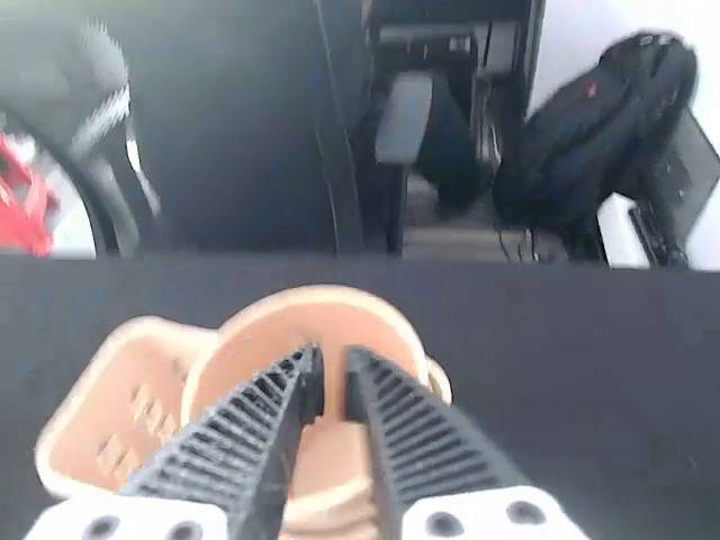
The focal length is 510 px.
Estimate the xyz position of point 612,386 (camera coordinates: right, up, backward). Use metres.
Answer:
(0.168, -0.079, -0.332)

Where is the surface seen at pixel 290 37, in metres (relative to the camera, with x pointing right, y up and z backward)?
(-0.060, 0.219, -0.495)

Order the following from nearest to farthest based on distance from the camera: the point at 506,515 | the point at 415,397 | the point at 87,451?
the point at 506,515 < the point at 415,397 < the point at 87,451

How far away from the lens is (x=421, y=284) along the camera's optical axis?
0.411 m

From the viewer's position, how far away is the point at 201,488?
0.084 m

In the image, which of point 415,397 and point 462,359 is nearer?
point 415,397

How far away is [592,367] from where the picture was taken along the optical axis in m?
0.342

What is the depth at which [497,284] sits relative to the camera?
15.72 inches

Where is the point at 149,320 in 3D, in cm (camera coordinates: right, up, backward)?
(-16.7, -4.6, -42.0)

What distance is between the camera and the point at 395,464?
0.091 m

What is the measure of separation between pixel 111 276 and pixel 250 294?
146mm

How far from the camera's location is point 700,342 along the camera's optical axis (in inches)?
13.50

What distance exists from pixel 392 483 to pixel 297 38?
486 millimetres

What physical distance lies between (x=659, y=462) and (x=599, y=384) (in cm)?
5.5

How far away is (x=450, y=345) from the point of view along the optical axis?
369 millimetres

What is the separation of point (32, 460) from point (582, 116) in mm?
895

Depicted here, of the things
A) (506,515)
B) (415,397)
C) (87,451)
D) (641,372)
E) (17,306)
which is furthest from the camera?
(17,306)

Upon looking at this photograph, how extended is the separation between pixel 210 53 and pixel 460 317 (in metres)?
0.366

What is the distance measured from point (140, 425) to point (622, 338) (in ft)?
1.009

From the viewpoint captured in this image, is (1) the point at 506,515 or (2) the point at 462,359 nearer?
(1) the point at 506,515

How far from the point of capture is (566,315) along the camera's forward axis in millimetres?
371

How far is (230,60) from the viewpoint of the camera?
0.523m
